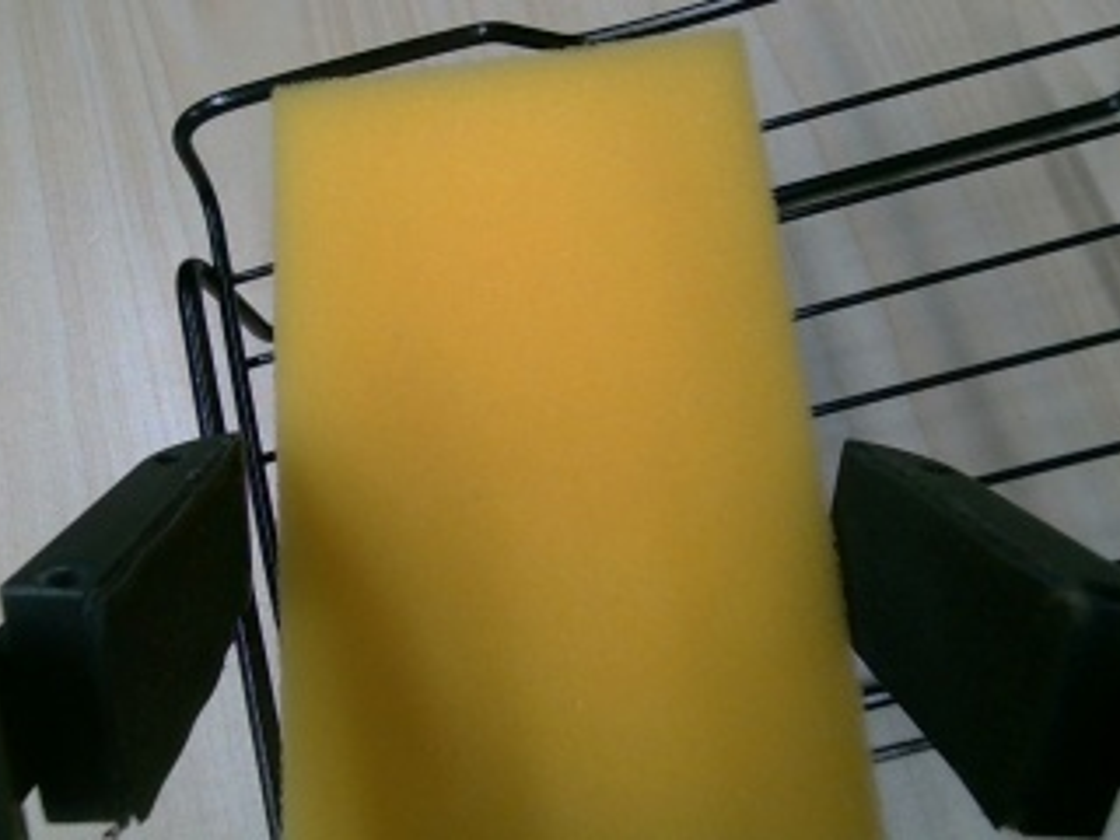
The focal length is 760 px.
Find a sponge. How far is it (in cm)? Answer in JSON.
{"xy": [544, 351], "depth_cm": 10.1}
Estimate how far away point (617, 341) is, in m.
0.10
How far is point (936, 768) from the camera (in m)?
0.14
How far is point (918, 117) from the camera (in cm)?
17.1
